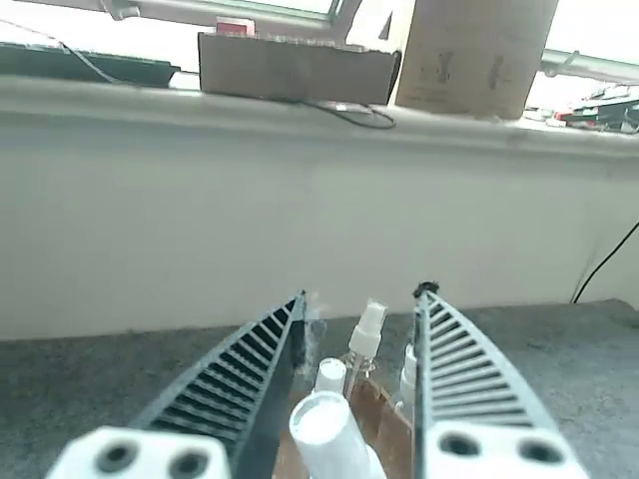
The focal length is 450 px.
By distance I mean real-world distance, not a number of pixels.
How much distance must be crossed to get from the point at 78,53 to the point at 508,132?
0.462m

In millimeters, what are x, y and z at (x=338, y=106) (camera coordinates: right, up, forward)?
(20, 134, 454)

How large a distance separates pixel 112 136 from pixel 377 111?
264mm

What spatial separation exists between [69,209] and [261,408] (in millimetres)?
431

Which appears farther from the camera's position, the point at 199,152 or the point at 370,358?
the point at 199,152

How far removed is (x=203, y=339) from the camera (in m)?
0.516

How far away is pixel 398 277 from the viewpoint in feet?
1.988

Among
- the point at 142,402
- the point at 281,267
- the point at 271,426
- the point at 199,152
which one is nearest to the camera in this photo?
the point at 271,426

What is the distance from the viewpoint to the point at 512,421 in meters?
0.081

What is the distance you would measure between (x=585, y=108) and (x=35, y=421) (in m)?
0.734

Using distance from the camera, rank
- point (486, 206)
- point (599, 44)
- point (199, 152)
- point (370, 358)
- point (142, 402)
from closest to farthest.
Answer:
1. point (370, 358)
2. point (142, 402)
3. point (199, 152)
4. point (486, 206)
5. point (599, 44)

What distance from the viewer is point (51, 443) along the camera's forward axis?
368mm

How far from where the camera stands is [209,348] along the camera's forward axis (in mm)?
502

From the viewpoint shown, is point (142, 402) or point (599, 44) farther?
point (599, 44)

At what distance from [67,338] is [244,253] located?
0.209 m

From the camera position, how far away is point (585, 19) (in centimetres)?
107.0

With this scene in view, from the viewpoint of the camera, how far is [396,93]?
0.551 meters

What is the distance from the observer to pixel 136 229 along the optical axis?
1.561ft

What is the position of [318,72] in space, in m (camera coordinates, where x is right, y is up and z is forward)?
(-0.001, 0.159, 0.430)

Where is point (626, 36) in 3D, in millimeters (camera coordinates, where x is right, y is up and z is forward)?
(770, 509, 1122)

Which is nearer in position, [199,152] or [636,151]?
[199,152]

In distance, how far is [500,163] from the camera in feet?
1.906

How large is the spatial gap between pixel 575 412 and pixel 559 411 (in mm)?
18
